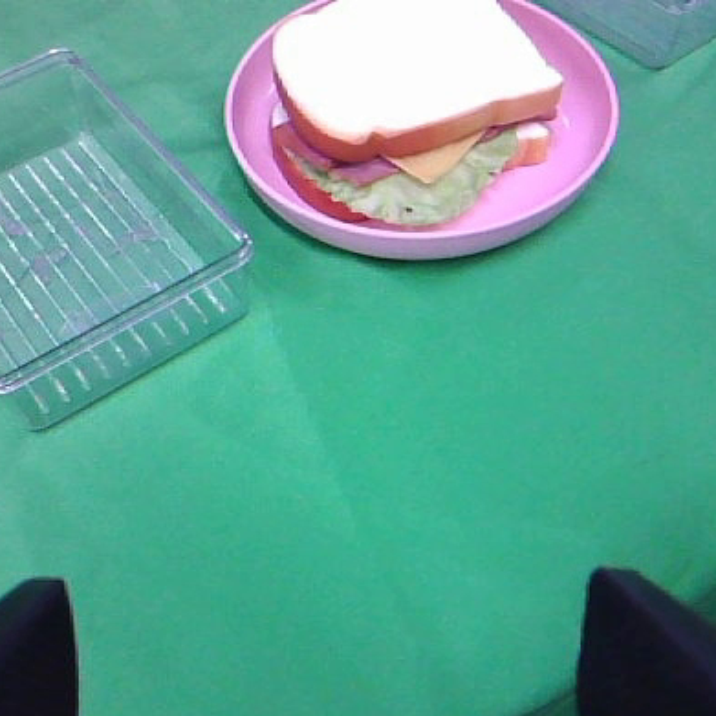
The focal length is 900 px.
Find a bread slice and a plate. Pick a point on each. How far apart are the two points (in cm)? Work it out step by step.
Bread slice: pixel (378, 77), depth ≈ 46.7 cm
Plate: pixel (524, 200), depth ≈ 48.2 cm
Gap in the image plane ≈ 9.9 cm
Depth gap = 48.2 - 46.7 = 1.5 cm
Distance = √(gap in the image plane² + depth gap²) = √(9.9² + 1.5²) = 10.0 cm
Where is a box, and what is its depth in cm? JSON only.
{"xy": [74, 257], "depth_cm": 47.8}
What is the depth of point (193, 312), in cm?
42.5
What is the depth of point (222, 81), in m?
0.556
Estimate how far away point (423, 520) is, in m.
0.387
